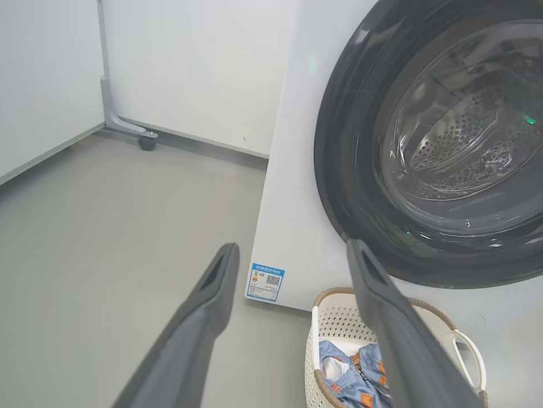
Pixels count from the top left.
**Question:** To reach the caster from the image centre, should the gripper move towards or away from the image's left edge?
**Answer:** towards

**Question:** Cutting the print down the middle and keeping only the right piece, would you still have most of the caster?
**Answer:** no

